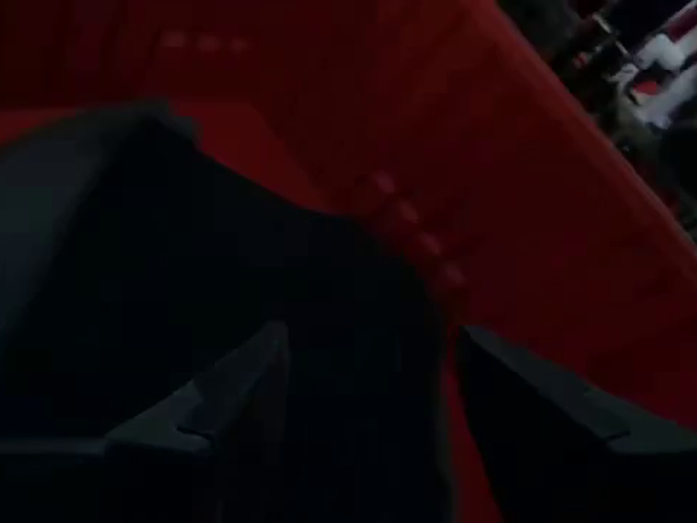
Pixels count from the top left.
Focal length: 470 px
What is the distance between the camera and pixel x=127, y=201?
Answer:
That's 21.8 cm.
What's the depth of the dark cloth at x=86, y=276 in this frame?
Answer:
It's 18.8 cm away.
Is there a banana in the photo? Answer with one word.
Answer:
No
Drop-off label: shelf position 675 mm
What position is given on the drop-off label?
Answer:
675 mm
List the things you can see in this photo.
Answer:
A red bin-like container, a large dark piece of what looks like fabric, dark gripper fingers and some blurry clutter in a corner.
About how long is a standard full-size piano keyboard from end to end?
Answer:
About 1.2 metres
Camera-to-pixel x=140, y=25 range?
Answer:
About 27.8 cm from the camera.
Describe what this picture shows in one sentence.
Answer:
A dim, close view from a gripper shows a dark, cloth-like item against the red walls of what appears to be a plastic bin.
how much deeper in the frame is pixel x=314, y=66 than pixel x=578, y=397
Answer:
Around 31.2 cm, I think.
